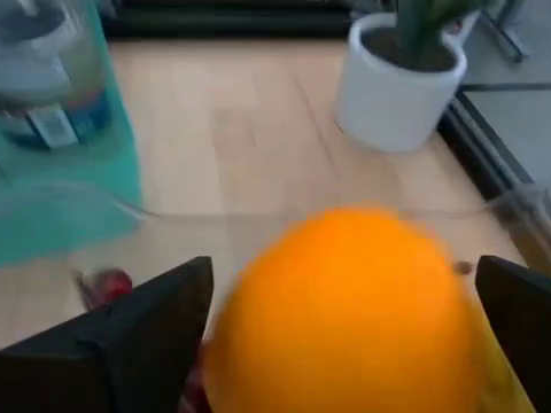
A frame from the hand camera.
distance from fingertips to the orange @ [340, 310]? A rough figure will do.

roughly 2 centimetres

